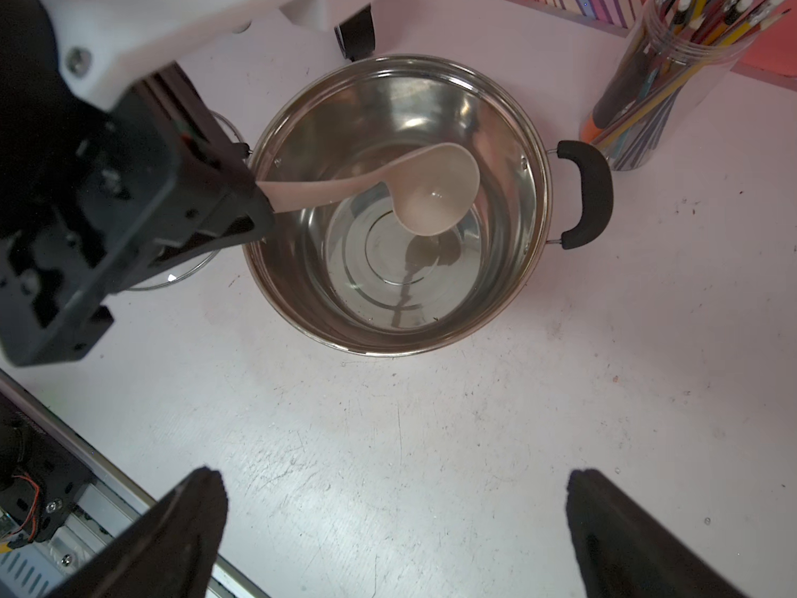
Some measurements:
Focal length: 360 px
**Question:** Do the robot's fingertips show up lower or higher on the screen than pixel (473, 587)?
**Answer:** The robot's fingertips are higher in the image.

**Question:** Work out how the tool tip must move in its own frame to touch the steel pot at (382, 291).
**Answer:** The gripper should go 2.6 cm left, 9.9 cm down and 30.2 cm forward.

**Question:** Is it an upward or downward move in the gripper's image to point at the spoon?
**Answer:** Camera frame says up.

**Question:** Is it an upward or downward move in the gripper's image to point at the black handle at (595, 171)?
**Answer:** Camera frame says up.

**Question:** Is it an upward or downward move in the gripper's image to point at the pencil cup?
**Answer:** Camera frame says up.

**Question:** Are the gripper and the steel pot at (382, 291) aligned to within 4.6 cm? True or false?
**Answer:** False

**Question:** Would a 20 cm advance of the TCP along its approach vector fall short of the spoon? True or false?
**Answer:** True

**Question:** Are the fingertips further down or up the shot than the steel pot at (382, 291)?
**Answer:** In the shot, the fingertips appear further down.

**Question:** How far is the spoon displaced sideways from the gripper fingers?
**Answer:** 2.7 cm right to line up with the spoon.

